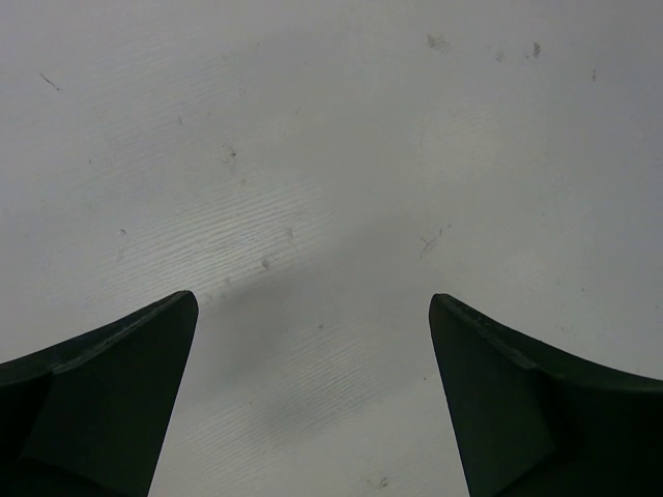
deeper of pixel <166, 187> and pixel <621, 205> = pixel <621, 205>
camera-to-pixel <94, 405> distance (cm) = 8.6
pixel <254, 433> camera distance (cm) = 29.4
